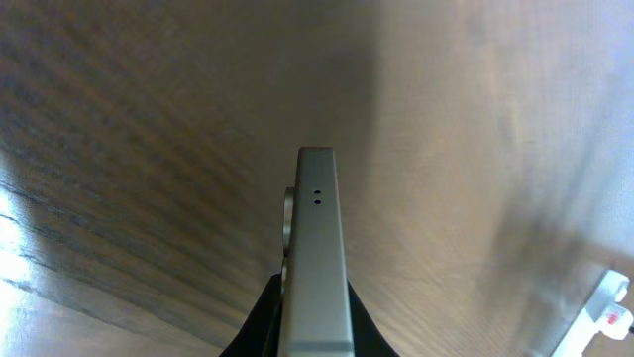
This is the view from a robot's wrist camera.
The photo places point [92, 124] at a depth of 8.0cm.
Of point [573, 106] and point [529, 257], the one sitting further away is point [529, 257].
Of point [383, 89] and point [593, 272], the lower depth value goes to point [383, 89].
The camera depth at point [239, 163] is 10.6cm.
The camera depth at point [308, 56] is 10.7cm.
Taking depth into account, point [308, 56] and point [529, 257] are 31.2cm apart.
